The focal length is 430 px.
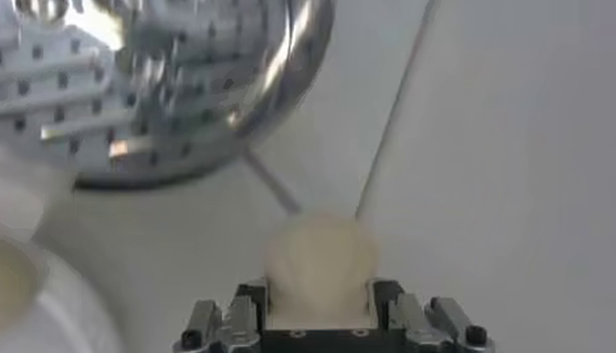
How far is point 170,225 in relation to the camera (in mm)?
439

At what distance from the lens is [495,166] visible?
1.869ft

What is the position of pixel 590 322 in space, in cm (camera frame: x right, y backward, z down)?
(39.4, -60.0, 20.4)

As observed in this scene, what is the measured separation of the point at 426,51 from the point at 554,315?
394mm

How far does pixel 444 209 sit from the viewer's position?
0.524m

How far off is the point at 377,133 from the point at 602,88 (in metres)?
0.391

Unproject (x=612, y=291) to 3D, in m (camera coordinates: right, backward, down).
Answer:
(0.438, -0.621, 0.167)

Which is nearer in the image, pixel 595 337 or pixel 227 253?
pixel 227 253

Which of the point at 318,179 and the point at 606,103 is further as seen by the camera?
the point at 606,103

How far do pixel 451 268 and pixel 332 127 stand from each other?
21.9 centimetres

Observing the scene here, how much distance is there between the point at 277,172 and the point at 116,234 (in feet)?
0.600

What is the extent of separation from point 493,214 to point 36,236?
1.685 ft

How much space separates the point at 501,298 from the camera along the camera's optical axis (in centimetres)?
53.7

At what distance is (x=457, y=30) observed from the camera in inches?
22.36

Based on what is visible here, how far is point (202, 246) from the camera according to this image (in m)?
0.449

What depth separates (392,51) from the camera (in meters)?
0.589

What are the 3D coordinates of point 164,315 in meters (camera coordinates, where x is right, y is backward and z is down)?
(-0.143, -0.422, 0.139)

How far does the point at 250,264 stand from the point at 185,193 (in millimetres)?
103

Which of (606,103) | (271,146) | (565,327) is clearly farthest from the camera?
(606,103)

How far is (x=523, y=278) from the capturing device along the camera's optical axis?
553mm

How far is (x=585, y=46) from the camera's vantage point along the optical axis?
2.214ft

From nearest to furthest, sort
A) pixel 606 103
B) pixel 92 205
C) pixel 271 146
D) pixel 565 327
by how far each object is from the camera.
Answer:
pixel 92 205 → pixel 271 146 → pixel 565 327 → pixel 606 103
